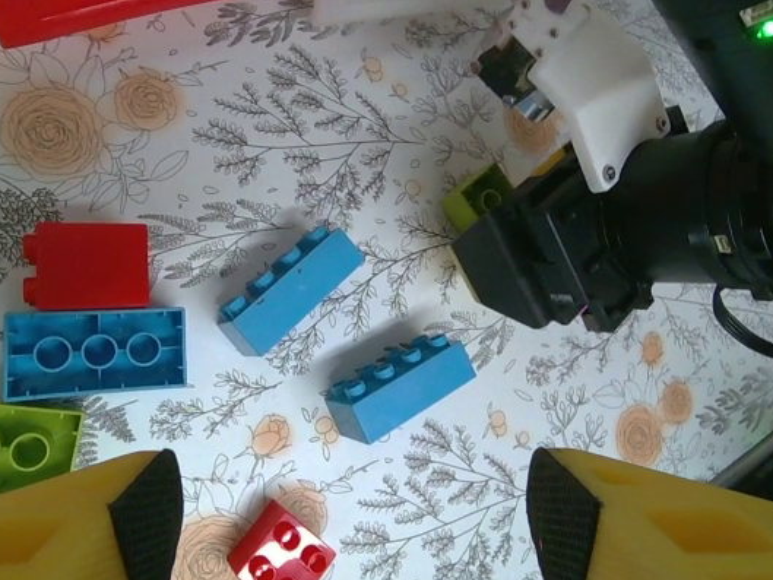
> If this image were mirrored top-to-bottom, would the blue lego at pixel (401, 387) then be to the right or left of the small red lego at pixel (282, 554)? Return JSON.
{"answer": "right"}
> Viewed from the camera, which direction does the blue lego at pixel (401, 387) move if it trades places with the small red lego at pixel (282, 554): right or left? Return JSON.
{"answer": "left"}
